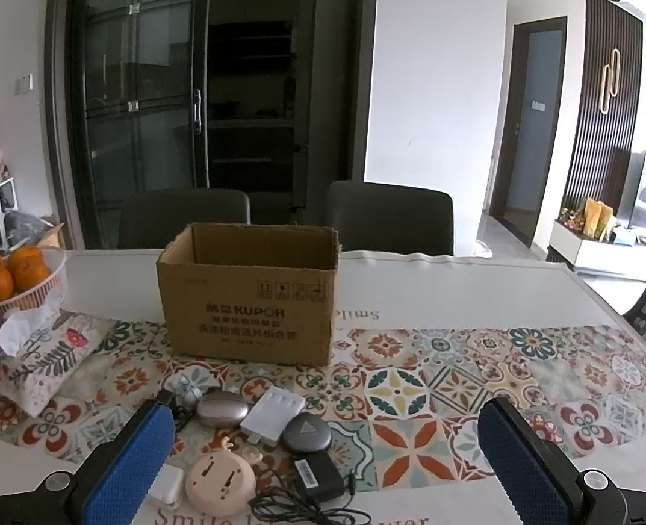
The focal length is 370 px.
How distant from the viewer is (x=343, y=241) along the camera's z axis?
102.7 cm

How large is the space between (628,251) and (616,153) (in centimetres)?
80.4

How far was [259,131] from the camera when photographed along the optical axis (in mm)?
1771

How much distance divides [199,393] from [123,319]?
26.4 cm

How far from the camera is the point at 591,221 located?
2.212 m

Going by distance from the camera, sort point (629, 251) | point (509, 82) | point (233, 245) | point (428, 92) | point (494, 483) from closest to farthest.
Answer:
point (494, 483), point (233, 245), point (428, 92), point (629, 251), point (509, 82)

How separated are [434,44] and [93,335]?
5.260ft

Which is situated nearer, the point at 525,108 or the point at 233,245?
the point at 233,245

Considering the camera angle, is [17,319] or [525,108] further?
[525,108]

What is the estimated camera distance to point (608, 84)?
192.8cm

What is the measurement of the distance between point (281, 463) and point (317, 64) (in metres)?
1.704

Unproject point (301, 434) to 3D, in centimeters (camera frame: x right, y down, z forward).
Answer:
(-2.4, 18.5, 36.9)

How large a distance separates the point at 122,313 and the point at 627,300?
302.7 centimetres

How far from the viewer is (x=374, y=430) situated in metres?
0.408

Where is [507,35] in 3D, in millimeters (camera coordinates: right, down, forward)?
(1877, -2406, 2975)

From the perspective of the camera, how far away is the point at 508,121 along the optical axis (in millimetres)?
3383

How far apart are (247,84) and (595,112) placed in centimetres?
248.6

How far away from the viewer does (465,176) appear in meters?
1.634

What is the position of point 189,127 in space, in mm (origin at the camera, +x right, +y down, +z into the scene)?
(-623, -643, 1591)

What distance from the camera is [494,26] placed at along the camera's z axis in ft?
4.283

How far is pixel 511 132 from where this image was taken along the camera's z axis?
11.255 ft

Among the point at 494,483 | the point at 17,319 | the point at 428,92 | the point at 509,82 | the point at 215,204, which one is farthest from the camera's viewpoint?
the point at 509,82
